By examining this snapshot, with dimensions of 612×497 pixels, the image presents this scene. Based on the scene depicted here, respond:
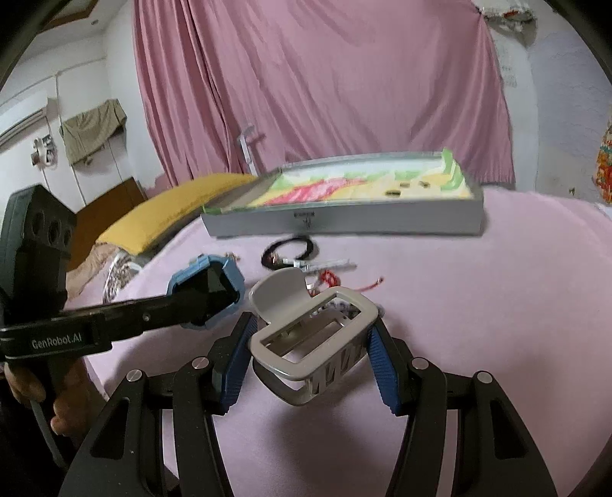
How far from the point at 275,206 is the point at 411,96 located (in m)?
1.106

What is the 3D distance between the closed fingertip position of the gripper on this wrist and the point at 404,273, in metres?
0.080

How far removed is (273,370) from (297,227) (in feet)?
0.619

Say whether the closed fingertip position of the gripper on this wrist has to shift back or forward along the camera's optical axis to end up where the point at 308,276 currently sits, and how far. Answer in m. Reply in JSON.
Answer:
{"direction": "forward", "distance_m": 0.057}

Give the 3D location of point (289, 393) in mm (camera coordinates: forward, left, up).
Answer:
(84, 7, -55)

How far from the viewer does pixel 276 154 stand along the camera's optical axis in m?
1.347

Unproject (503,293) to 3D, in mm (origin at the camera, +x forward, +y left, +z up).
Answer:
(117, -133, -24)

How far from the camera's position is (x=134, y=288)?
249 mm

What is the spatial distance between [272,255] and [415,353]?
154 mm

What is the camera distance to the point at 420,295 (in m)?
0.141

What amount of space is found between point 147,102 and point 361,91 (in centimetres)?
168.9

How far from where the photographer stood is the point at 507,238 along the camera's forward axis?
15.7cm

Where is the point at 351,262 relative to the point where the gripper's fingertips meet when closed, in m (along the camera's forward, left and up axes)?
(0.058, -0.034, 0.034)

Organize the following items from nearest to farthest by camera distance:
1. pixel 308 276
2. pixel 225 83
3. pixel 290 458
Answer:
pixel 290 458 < pixel 308 276 < pixel 225 83

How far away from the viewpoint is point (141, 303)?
97mm

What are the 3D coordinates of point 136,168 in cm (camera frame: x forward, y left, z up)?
(195.8, 190.8, 100.8)

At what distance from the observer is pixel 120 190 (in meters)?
1.874

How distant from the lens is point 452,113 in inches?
32.34

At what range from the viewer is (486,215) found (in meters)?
0.195

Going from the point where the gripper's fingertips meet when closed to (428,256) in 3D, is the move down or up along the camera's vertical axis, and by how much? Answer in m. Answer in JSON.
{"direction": "up", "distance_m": 0.038}

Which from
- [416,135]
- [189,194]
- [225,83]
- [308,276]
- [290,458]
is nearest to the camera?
[290,458]

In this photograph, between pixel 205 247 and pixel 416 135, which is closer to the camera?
pixel 205 247

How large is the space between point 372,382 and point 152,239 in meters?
0.623

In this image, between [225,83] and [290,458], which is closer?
[290,458]

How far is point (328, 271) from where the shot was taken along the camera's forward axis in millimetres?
183

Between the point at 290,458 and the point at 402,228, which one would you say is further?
the point at 402,228

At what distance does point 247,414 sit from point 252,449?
21 mm
